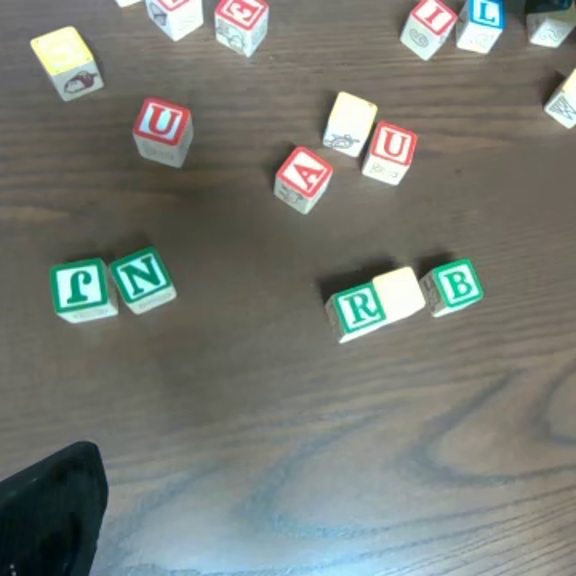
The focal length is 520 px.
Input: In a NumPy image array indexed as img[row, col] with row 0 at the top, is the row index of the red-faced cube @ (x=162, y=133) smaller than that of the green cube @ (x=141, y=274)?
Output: yes
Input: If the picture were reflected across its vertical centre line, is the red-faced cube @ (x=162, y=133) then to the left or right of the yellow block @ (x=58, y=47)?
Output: left
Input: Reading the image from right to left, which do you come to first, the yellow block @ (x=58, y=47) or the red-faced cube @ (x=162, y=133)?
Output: the red-faced cube
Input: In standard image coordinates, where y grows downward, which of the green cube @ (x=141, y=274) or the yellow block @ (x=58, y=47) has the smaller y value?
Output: the yellow block
